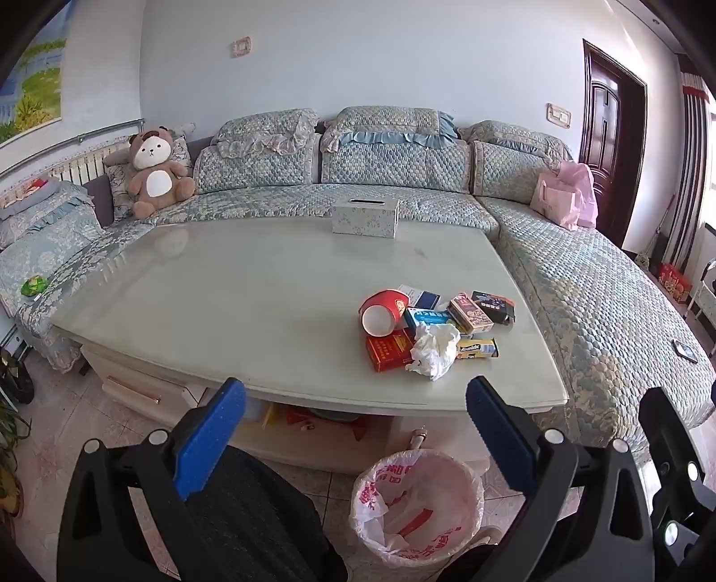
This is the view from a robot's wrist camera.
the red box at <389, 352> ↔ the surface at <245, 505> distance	12.0 inches
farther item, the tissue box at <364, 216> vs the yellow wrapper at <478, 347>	The tissue box
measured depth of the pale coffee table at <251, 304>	21.1 inches
